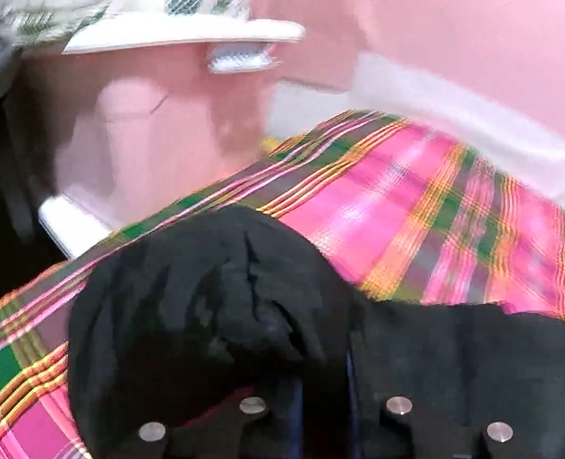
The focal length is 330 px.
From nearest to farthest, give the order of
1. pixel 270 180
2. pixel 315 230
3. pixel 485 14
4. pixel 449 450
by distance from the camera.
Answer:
1. pixel 449 450
2. pixel 315 230
3. pixel 270 180
4. pixel 485 14

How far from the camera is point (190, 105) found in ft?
1.332

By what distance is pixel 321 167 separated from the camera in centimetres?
42.0

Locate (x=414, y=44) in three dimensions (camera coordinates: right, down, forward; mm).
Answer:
(292, -442, 636)

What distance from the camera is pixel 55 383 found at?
5.97 inches

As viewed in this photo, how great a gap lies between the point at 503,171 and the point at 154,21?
72.6 cm

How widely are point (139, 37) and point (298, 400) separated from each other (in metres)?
0.327

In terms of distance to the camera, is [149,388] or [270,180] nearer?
[149,388]

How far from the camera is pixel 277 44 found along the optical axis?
1.491 ft

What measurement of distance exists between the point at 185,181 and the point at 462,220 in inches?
15.55

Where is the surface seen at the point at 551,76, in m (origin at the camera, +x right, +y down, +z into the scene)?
(0.551, -0.346, 0.466)

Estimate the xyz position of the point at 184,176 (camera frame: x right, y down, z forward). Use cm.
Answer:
(-14.5, -7.9, 46.9)

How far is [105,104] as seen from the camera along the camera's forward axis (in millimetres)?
311

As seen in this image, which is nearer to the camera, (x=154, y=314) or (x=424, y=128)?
(x=154, y=314)

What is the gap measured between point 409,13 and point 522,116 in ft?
1.157

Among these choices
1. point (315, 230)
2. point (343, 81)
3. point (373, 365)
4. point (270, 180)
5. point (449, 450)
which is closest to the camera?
point (449, 450)

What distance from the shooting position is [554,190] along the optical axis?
0.552 metres

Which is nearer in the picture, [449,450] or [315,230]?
[449,450]

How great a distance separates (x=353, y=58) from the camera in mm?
744

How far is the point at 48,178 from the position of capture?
0.512 m

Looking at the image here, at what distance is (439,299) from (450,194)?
8.70 inches

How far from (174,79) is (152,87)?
3.2 cm

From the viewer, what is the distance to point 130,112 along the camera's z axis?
0.334m
